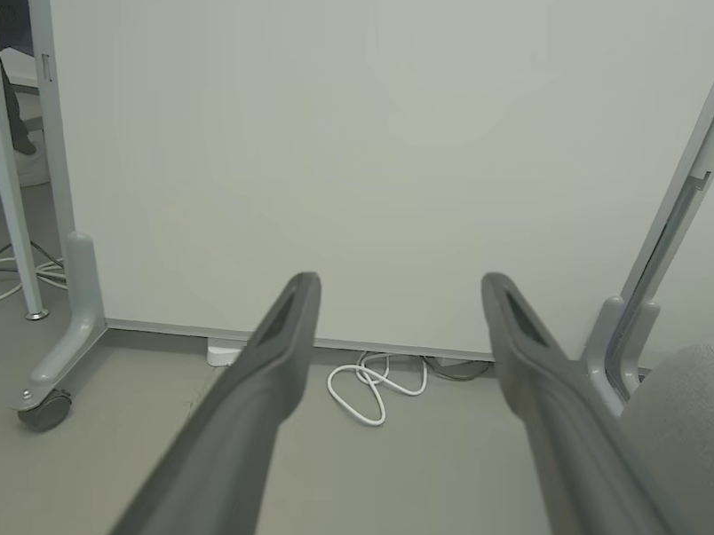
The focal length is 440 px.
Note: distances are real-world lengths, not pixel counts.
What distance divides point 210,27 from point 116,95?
6.77 inches

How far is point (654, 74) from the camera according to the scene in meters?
0.591

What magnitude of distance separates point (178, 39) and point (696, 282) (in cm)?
97.7

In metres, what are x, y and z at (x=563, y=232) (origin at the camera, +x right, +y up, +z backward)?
(0.364, 0.063, -0.721)

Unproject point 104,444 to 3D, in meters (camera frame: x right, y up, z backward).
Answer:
(-0.376, -0.265, -0.701)

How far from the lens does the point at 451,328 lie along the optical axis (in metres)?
0.828

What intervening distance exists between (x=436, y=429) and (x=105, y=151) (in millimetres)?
706

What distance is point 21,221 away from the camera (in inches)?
34.39

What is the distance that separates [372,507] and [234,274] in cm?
43.7

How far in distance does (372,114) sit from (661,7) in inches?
17.59

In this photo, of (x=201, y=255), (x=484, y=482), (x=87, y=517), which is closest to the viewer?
(x=87, y=517)

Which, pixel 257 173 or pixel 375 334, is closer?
pixel 257 173

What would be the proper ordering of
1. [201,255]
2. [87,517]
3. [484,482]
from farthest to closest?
[201,255]
[484,482]
[87,517]

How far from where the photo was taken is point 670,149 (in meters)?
0.642

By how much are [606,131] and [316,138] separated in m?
0.458

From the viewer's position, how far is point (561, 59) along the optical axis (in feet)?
1.937

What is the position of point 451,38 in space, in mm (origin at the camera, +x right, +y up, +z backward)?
(133, 325, -589)

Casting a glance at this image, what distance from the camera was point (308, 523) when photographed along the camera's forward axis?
2.022 ft

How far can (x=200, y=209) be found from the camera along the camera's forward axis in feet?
2.401

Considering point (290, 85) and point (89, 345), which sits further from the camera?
point (89, 345)

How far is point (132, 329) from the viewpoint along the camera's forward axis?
852mm

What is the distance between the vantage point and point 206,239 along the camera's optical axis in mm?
756

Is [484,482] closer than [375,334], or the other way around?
[484,482]
